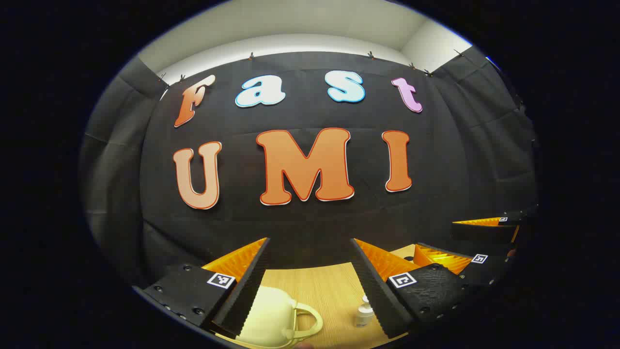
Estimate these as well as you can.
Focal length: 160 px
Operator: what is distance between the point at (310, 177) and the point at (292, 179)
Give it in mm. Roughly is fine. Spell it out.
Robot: seventy-two millimetres
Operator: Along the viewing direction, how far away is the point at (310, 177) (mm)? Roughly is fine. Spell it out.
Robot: six hundred thirteen millimetres
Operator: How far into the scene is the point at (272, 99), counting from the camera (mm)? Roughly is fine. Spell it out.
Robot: six hundred five millimetres
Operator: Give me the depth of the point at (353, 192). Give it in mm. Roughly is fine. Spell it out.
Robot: six hundred twenty-four millimetres
